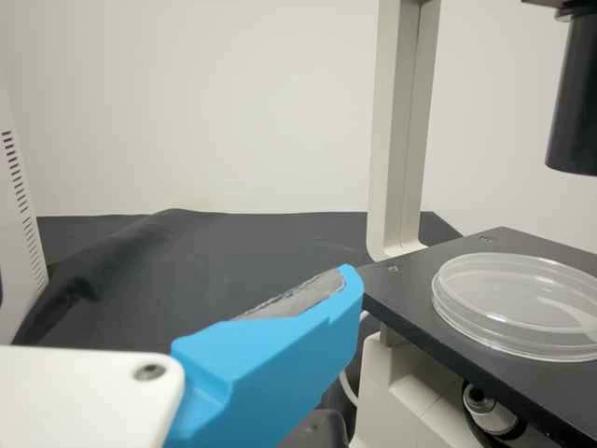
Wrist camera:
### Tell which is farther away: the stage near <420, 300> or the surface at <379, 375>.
the surface at <379, 375>

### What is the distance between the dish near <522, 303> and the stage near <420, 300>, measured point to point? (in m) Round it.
0.06 meters

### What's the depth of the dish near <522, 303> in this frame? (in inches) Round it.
9 inches

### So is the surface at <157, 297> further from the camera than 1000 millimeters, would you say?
no

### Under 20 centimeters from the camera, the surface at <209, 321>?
no

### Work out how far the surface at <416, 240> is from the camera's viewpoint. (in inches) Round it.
14 inches

